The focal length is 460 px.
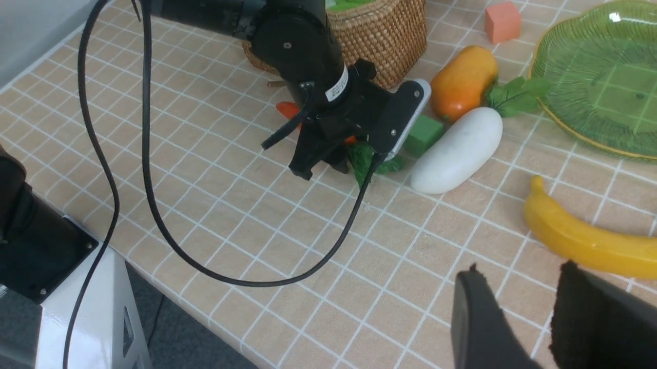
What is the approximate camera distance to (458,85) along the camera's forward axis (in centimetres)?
54.0

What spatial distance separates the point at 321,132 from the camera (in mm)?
457

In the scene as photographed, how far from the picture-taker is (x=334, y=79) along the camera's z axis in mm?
398

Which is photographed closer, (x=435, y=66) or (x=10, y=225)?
(x=10, y=225)

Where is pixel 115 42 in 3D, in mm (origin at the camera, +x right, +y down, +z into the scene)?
(-406, -275, 853)

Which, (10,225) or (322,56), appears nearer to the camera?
(322,56)

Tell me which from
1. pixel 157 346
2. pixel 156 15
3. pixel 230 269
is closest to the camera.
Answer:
pixel 156 15

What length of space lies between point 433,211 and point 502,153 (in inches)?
4.32

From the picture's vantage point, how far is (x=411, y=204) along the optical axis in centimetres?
52.4

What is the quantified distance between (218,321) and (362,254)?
16.7 cm

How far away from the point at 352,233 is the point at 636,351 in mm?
433

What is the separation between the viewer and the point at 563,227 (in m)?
0.44

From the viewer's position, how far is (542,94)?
20.41 inches

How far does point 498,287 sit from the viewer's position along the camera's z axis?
45.0 centimetres

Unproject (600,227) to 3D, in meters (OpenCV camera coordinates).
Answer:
(0.259, 0.035, 0.463)

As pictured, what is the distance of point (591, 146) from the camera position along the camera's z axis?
518mm

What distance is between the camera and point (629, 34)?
57.7cm

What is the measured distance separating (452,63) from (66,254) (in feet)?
1.69

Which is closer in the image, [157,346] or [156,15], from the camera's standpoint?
[156,15]

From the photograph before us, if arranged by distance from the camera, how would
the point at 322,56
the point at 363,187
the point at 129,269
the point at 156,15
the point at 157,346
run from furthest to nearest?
the point at 157,346 → the point at 129,269 → the point at 363,187 → the point at 322,56 → the point at 156,15

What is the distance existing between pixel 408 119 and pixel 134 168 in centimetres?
41.7

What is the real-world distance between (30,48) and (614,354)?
1.10 metres

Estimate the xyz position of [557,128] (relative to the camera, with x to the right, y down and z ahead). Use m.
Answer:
(0.253, -0.075, 0.541)
